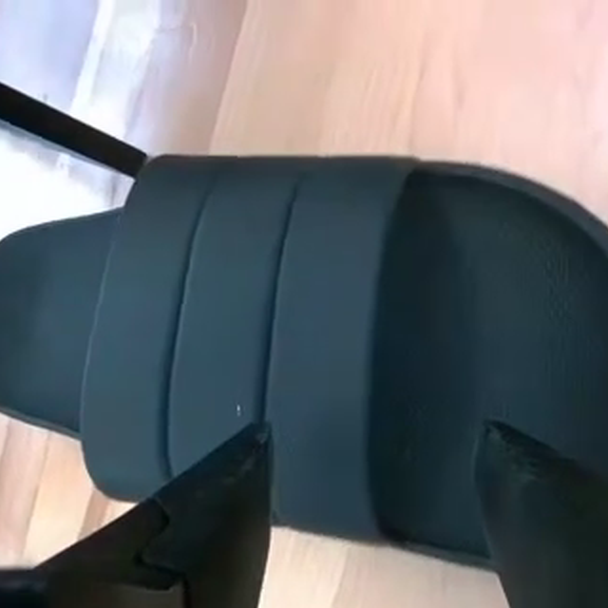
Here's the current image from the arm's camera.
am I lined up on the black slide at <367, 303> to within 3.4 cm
Yes.
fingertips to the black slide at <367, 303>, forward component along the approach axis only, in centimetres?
2.2 cm.
